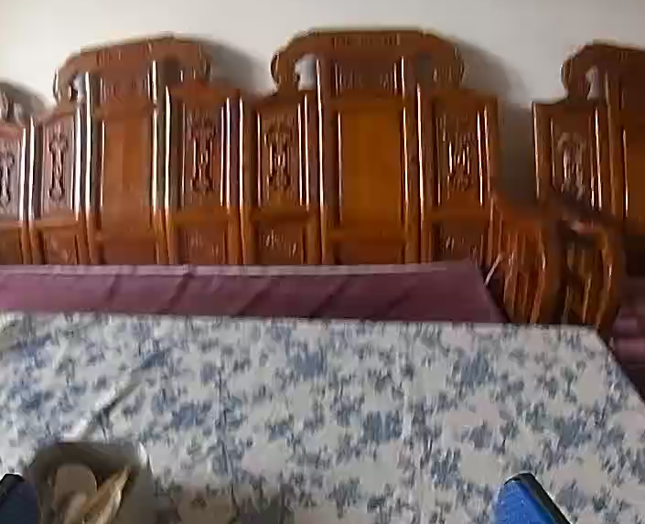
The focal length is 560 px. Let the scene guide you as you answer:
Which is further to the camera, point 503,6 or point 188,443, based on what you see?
point 503,6

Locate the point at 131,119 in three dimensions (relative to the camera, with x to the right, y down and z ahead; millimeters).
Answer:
(-553, -433, 1565)

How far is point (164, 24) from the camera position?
1539 mm

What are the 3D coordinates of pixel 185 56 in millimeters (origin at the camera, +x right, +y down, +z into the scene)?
(-381, -602, 1520)

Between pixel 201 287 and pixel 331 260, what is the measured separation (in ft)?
1.19

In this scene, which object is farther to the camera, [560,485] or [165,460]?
[165,460]

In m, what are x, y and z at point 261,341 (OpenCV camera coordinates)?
(-0.092, 0.119, 0.840)

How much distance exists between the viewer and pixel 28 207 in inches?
64.21

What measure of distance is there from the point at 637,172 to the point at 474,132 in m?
0.48

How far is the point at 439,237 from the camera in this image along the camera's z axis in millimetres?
1486

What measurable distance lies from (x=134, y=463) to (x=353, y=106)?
3.921ft

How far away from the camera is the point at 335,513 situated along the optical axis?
0.49 metres

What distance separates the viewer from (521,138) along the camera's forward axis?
1.47 meters

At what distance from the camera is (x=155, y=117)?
5.100ft

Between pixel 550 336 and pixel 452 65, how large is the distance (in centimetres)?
87.4

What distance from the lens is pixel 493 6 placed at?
141.8 centimetres

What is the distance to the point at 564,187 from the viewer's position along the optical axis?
4.705 ft

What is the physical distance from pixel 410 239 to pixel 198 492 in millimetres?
1080

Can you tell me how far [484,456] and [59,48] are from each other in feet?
5.58

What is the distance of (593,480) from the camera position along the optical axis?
512 mm

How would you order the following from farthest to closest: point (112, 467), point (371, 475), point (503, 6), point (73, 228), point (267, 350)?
point (73, 228) > point (503, 6) > point (267, 350) > point (371, 475) > point (112, 467)

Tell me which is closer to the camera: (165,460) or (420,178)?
(165,460)

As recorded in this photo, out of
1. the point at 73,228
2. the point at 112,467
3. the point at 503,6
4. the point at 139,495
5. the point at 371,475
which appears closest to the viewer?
the point at 139,495
